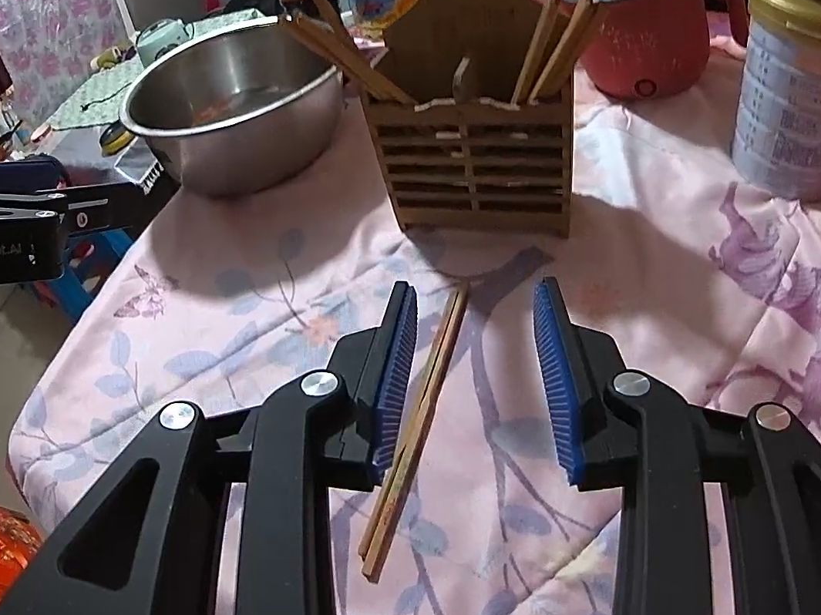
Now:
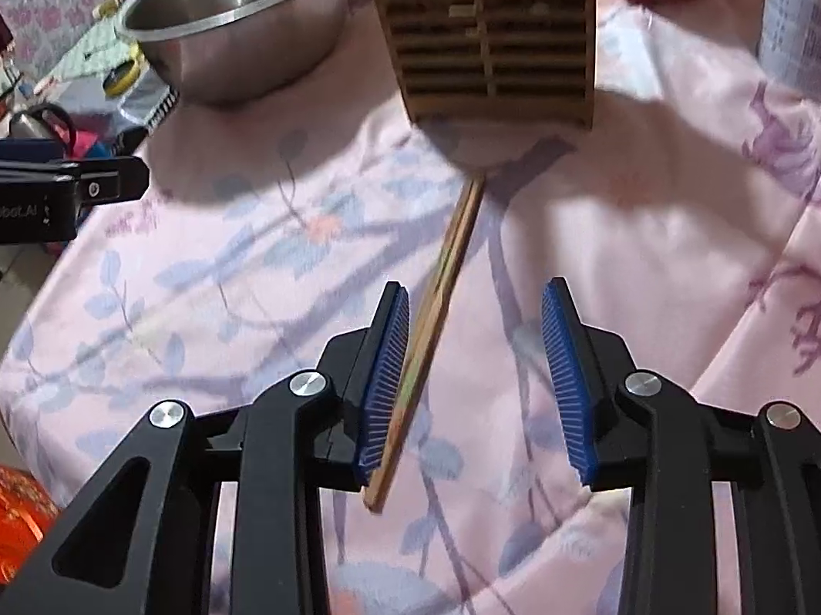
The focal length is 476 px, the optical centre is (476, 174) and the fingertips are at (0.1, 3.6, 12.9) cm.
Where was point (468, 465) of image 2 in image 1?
[452, 544]
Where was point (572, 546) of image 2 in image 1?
[540, 610]
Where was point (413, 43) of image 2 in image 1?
[402, 162]
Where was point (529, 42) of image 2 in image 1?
[510, 165]
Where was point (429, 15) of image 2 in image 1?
[416, 138]
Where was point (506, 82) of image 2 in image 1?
[489, 198]
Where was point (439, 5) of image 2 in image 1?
[427, 130]
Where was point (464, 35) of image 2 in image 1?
[450, 157]
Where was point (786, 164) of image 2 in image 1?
[751, 266]
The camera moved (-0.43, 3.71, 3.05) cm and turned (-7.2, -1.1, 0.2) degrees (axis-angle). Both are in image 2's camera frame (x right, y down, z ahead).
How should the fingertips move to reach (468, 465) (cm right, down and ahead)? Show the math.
Same point in image 1: (452, 544)
Lens distortion: too large to triangulate
Depth: about 18.5 cm
Right of the camera: about -0.3 cm
Down from the camera: about 13.1 cm
Offset = (right, down, depth) - fingertips = (-0.3, 13.1, 18.5) - (0.1, 3.6, 12.9) = (-0.4, 9.5, 5.6) cm
Would closing now pinch that exact spot? no
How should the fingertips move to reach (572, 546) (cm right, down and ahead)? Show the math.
Same point in image 1: (540, 610)
Lens distortion: too large to triangulate
Depth: about 15.1 cm
Right of the camera: about 4.0 cm
Down from the camera: about 15.6 cm
Offset = (right, down, depth) - fingertips = (4.0, 15.6, 15.1) - (0.1, 3.6, 12.9) = (3.9, 12.0, 2.2) cm
Would closing now pinch that exact spot? no
